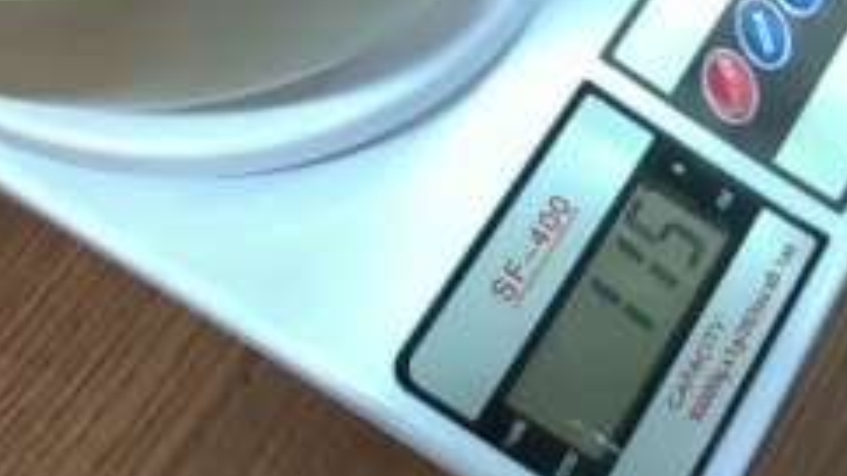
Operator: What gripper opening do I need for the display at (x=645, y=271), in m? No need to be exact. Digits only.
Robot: 0.02
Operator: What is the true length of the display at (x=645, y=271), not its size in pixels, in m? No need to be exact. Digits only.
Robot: 0.05
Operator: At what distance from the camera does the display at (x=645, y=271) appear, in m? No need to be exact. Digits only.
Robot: 0.21
